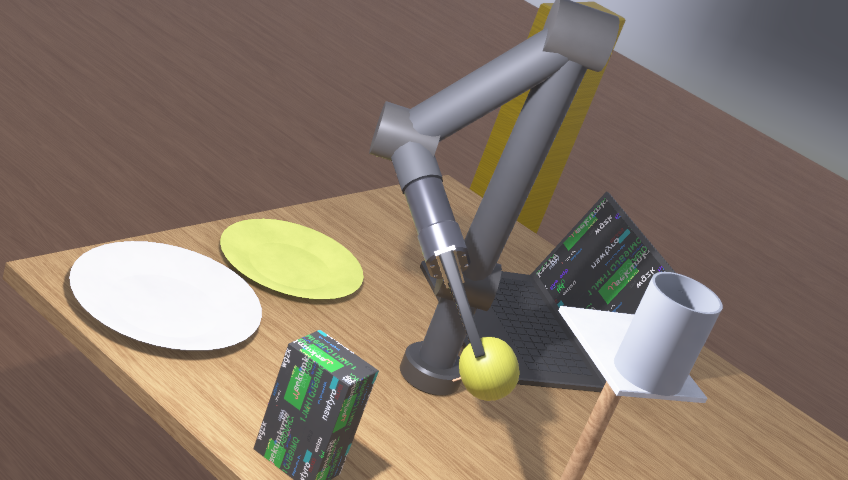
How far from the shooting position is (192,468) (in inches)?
101.09

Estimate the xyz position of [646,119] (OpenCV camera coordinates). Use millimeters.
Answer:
(967, -524, 5550)

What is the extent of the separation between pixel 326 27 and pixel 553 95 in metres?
3.802

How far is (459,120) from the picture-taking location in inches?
60.56

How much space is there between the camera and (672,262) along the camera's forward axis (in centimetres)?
427.5

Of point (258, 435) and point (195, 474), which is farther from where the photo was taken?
point (195, 474)

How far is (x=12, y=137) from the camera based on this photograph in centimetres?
353.2

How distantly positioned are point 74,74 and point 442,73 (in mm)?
1667

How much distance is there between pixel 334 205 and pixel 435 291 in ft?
1.651

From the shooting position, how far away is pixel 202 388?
162.4cm

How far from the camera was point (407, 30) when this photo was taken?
18.191 ft

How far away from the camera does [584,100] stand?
2.981 meters

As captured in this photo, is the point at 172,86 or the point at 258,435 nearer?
the point at 258,435

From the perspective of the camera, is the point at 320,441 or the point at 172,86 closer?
the point at 320,441

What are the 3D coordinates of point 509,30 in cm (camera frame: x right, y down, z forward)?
(40.6, -99.4, 606.2)

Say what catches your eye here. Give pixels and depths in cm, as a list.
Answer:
- mug (667, 333): 130.7 cm

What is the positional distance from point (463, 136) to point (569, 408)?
9.369 feet

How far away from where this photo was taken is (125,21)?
4.560m
